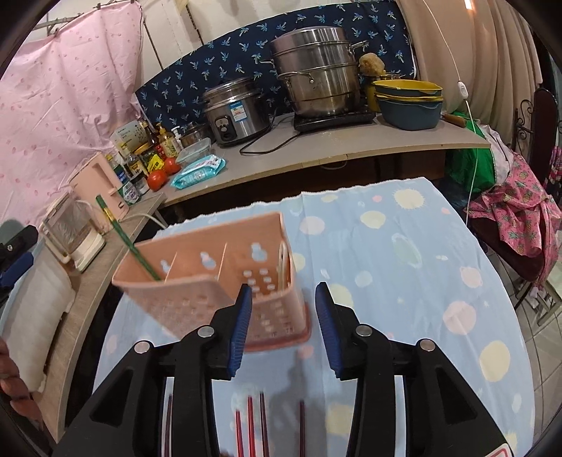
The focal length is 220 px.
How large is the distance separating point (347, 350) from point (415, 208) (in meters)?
0.351

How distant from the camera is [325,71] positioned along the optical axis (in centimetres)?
52.2

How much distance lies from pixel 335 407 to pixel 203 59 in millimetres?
1259

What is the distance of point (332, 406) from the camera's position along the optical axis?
0.550ft

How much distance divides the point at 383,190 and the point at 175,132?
104.7 cm

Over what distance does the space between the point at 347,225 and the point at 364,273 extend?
0.102m

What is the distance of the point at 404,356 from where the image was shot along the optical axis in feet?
0.213

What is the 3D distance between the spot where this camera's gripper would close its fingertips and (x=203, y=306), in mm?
87

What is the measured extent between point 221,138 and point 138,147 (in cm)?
55.1

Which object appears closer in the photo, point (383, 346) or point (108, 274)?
point (383, 346)

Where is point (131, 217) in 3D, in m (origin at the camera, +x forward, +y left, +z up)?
(0.568, 0.476, 0.059)

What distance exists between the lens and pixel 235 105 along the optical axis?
0.689m

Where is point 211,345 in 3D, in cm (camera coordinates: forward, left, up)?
(7.1, 2.6, -4.0)

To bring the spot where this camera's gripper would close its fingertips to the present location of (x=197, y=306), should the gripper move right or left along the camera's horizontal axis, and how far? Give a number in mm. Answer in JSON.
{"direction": "left", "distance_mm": 76}

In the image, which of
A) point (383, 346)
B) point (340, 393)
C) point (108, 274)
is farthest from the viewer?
point (108, 274)

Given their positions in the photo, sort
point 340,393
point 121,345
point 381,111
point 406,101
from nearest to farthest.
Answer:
point 340,393 → point 121,345 → point 406,101 → point 381,111

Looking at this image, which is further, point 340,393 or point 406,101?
point 406,101

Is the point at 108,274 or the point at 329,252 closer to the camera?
the point at 329,252

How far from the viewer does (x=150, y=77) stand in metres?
0.847

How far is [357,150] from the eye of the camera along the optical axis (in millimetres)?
497

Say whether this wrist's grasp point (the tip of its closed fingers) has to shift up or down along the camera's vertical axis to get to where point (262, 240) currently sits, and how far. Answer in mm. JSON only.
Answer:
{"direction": "up", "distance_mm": 32}

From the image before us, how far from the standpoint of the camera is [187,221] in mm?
506

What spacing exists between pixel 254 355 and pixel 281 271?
11.5cm

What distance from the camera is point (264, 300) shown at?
17.1 centimetres

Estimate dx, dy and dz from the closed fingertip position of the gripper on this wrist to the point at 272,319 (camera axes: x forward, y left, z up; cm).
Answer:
(6.8, 1.0, -4.3)

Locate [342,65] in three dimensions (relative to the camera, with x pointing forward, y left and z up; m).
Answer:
(0.513, -0.191, 0.538)

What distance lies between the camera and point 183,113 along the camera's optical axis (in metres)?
0.977
